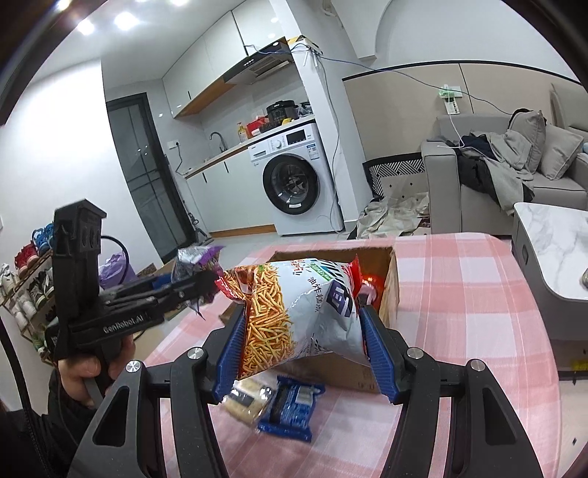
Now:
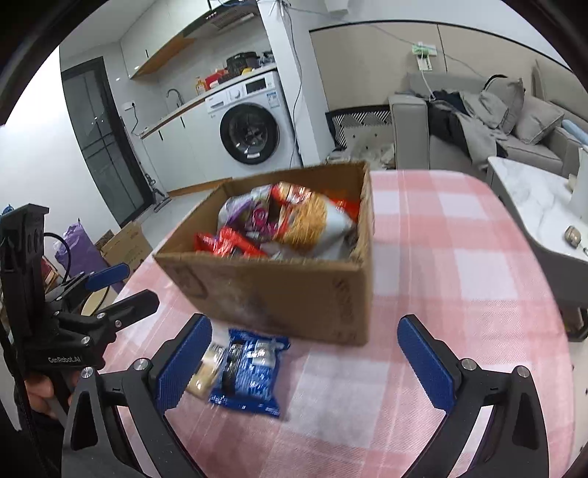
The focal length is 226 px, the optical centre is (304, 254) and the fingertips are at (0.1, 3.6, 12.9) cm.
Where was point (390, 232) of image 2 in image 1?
[413, 298]
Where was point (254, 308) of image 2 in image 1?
[299, 362]
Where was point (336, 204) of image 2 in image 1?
[367, 280]
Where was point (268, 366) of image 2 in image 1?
[307, 405]
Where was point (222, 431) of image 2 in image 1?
[263, 450]
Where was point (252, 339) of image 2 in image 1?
[296, 384]
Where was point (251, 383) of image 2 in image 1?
[293, 416]
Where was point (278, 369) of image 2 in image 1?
[314, 408]
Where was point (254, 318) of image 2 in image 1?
[298, 369]
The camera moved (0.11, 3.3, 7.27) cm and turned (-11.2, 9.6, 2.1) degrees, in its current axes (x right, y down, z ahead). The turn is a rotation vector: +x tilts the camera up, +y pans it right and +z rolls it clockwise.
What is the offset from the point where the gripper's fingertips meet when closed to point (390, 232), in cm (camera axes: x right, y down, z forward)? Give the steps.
Same point in image 1: (413, 298)
Lens distortion: too large to triangulate
Depth by eye ≈ 32.6 cm
Right of the camera ≈ 13.1 cm
Down from the camera ≈ -3.3 cm
From the fingertips = (right, down, depth) − fingertips = (13.1, -3.3, 32.6) − (0.1, 3.6, 12.9) = (13.0, -6.9, 19.7) cm
Between the fingers? no
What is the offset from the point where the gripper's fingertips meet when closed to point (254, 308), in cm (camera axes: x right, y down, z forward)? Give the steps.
Same point in image 1: (299, 362)
Lens distortion: too large to triangulate
Depth by eye ≈ 20.4 cm
Right of the camera ≈ -4.6 cm
Down from the camera ≈ 5.1 cm
From the fingertips = (right, down, depth) − fingertips = (-4.6, 5.1, 20.4) − (0.1, 3.6, 12.9) = (-4.7, 1.5, 7.5) cm
Between the fingers? no
